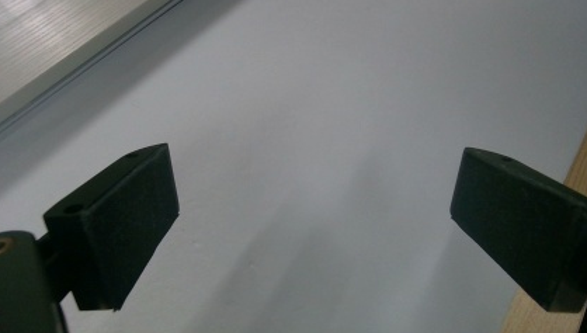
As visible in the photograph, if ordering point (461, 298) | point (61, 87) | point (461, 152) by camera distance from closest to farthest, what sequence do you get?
point (461, 298)
point (461, 152)
point (61, 87)

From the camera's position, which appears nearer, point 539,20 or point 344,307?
point 344,307

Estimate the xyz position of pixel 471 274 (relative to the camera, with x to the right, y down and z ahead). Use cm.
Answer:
(7.4, 4.5, 12.6)

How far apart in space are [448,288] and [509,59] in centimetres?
14.7

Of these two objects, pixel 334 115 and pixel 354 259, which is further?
pixel 334 115

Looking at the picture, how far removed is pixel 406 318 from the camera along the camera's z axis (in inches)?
4.70

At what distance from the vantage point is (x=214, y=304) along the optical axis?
0.412ft

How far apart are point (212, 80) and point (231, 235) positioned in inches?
3.98

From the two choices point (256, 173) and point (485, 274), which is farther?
point (256, 173)

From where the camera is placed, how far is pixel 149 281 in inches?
5.19

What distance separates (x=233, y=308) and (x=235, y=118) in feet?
0.327

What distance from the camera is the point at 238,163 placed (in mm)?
160

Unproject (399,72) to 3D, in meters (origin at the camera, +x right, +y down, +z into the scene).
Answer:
(0.064, -0.057, 0.184)

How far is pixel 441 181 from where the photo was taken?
5.81 inches

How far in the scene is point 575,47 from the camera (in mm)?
186

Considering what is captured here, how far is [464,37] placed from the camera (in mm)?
196

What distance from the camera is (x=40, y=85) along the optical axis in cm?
18.1

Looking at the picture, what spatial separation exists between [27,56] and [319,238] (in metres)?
0.213

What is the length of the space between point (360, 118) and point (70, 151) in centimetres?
16.4

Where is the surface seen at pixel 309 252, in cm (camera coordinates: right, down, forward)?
(0.7, 3.8, 13.4)

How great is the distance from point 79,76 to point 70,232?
0.594 ft

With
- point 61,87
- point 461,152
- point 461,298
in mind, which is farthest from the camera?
point 61,87

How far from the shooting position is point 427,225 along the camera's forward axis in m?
0.137
